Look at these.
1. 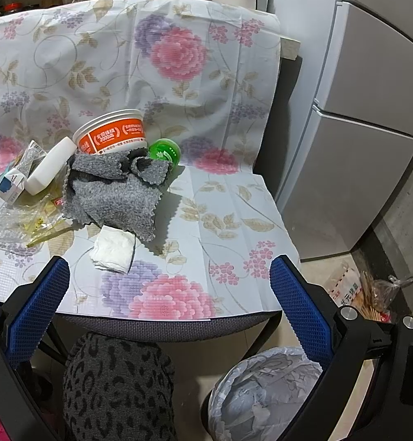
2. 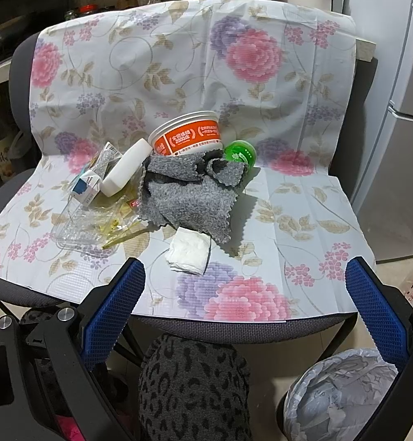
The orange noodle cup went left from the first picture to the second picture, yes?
no

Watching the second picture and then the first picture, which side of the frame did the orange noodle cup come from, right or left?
right

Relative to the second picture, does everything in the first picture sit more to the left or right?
left

